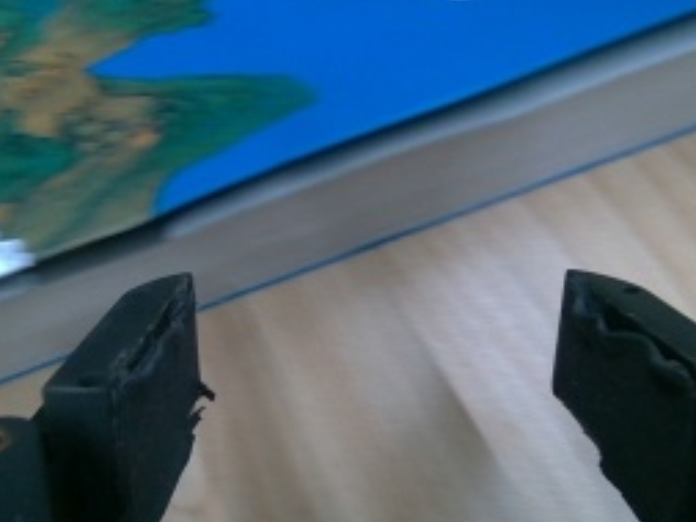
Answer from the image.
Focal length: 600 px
Give me the range from the camera to the cover @ (158, 64). In cm, please.
12.3 centimetres
Can you estimate how far the cover @ (158, 64) is from the spot at (314, 386)? In cm, please.
7.5 centimetres
For the log: distance between the spot at (634, 361) and the spot at (471, 251)? In cm, please.
6.9 centimetres
Which is closer to the camera if you compare the spot at (471, 251) and the spot at (458, 471)?
the spot at (458, 471)
Please report the distance between the lens and the spot at (254, 325). In cm, please.
13.2 centimetres
